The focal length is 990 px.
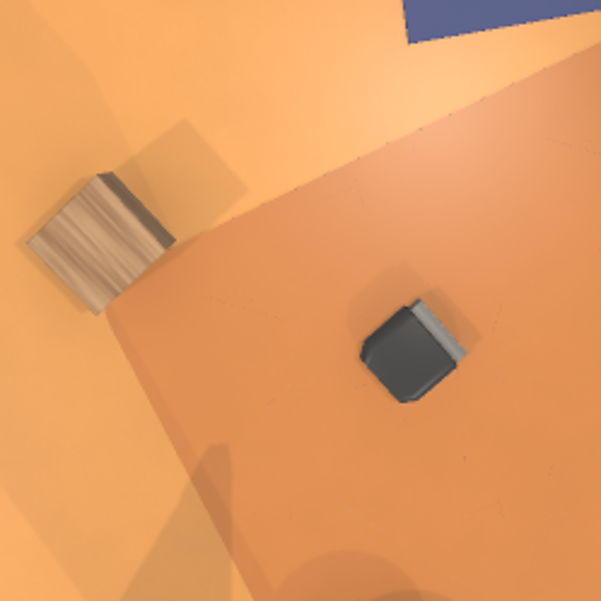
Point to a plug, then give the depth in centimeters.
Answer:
(411, 353), 40.8 centimeters

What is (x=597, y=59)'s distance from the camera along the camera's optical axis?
404mm

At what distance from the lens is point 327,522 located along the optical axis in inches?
17.00

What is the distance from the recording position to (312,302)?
0.416m

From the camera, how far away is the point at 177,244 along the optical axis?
0.411 meters

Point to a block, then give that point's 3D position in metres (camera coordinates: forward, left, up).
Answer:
[100,242], at (0.372, 0.075, 0.021)

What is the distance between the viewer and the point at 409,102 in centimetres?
40.5
